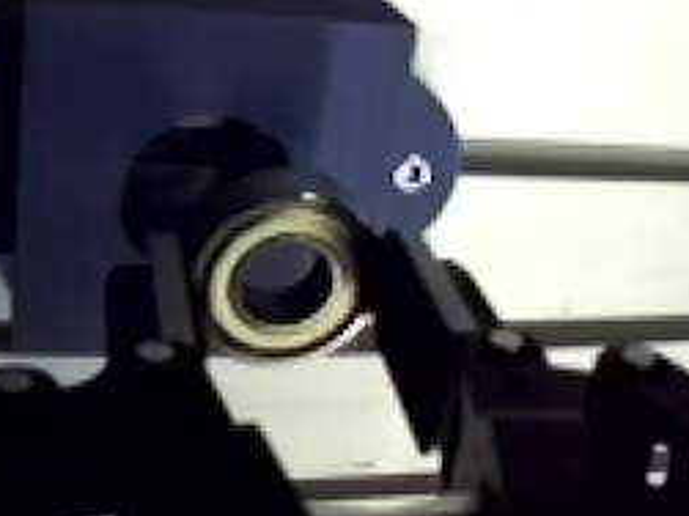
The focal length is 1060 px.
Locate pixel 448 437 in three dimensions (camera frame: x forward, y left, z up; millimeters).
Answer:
(149, -15, -25)

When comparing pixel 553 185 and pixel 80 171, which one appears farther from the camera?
pixel 553 185

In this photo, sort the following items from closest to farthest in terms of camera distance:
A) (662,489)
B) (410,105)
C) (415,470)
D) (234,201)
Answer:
(662,489)
(234,201)
(410,105)
(415,470)

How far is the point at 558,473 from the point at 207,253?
8.1 centimetres

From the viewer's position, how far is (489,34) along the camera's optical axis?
0.23 meters

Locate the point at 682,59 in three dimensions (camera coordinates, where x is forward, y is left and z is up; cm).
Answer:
(24.9, -8.5, 4.7)

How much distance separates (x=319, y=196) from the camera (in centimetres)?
17.7

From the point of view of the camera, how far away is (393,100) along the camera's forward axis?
0.667 ft

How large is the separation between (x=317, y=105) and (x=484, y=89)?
0.177 ft

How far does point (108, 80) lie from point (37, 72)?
1.3 cm

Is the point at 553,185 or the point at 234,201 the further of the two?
the point at 553,185

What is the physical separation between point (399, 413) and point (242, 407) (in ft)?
0.14

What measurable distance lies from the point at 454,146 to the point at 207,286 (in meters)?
0.08

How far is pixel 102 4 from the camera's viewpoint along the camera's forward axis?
0.18 metres

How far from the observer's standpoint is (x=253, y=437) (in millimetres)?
114

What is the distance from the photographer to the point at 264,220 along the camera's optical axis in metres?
0.17

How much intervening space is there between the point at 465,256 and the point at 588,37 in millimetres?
61

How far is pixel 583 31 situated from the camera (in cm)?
23.7

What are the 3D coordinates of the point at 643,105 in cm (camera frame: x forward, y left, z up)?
(25.2, -7.5, 3.6)

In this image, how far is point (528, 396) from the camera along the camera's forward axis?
131mm

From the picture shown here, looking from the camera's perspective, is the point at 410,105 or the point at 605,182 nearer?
the point at 410,105

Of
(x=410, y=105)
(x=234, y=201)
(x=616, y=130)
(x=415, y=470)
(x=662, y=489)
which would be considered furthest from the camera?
(x=415, y=470)

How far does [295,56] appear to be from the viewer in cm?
19.3
